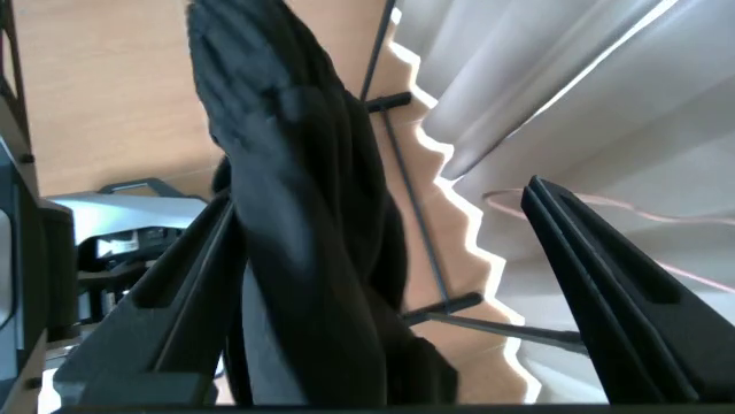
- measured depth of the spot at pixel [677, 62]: 0.497m.
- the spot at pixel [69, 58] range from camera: 1.272m.
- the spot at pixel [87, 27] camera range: 1.304m.
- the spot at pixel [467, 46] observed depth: 0.941m.
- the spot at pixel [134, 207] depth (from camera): 0.961m.
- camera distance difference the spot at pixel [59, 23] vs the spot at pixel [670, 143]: 0.753m.
